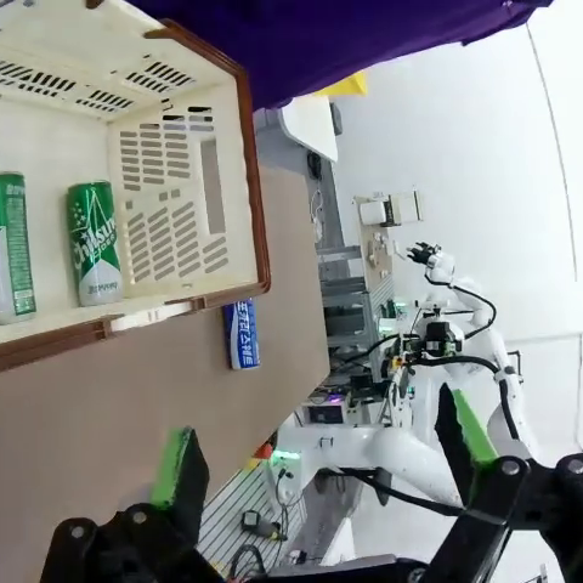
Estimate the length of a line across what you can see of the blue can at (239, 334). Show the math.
Physical span: about 5.5 cm
Edges: (225, 336), (257, 333)
Span in the image = sqrt((257 - 225)^2 + (336 - 333)^2) = 32 px
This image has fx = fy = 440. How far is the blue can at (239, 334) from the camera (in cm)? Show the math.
Depth = focal length * physical span / span in the image = 440 * 5.5 / 32 = 75.6 cm
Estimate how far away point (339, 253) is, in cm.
275.3
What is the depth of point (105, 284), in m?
0.44
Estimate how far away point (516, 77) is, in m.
3.57
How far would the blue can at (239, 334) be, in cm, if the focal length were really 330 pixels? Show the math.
Depth = focal length * physical span / span in the image = 330 * 5.5 / 32 = 56.7 cm
